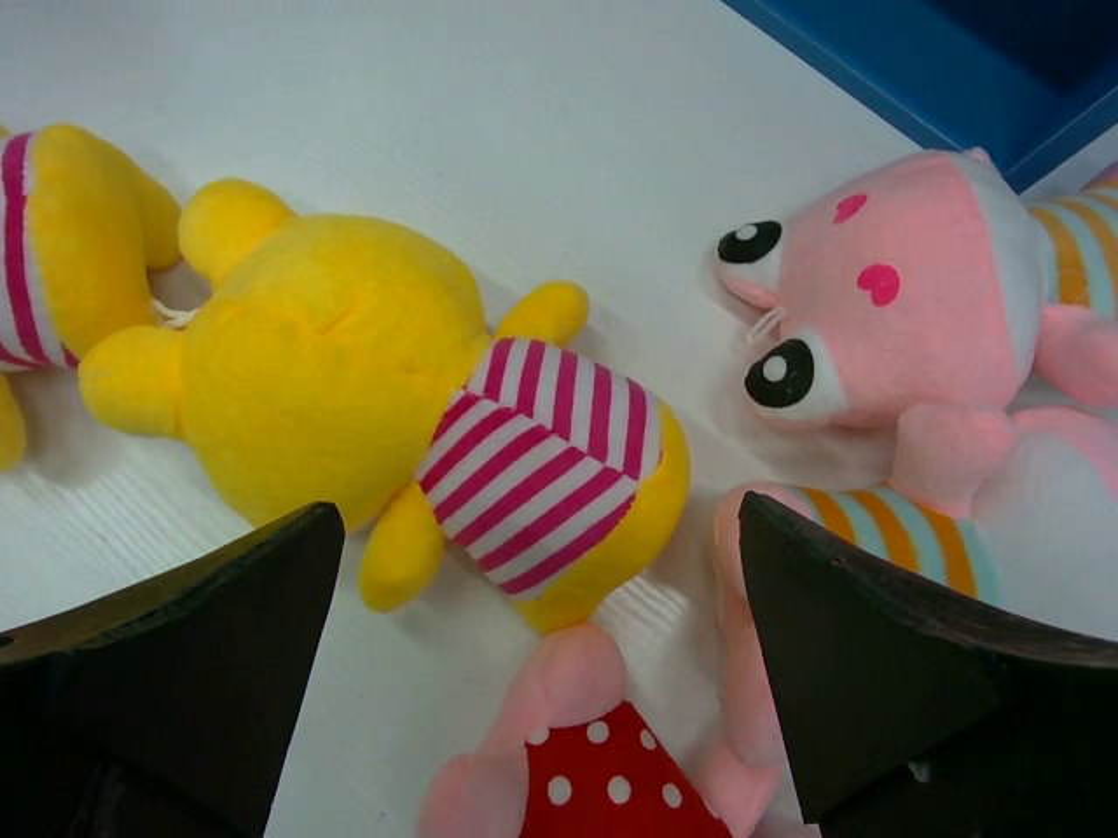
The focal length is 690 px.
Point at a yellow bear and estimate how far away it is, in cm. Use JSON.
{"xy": [339, 374], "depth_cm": 21.1}
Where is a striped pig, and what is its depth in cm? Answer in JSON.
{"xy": [917, 287], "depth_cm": 23.3}
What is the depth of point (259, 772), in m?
0.11
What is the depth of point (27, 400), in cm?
28.2
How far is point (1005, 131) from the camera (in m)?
0.32
